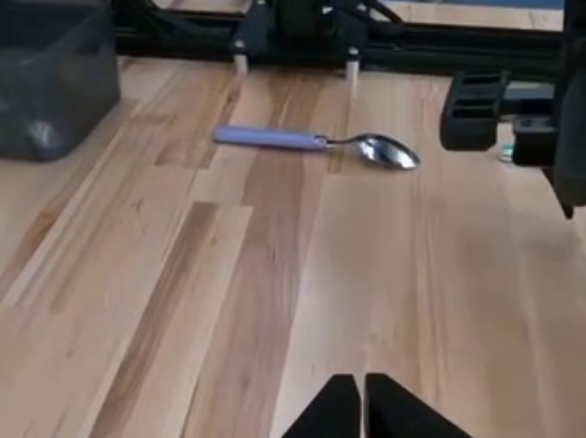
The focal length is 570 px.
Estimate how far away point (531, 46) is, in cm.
54.9
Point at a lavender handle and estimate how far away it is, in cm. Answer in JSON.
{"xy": [256, 136], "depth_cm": 45.0}
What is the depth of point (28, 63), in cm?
38.6
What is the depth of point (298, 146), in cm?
44.6
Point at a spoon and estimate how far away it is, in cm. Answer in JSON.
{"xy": [385, 152], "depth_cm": 43.2}
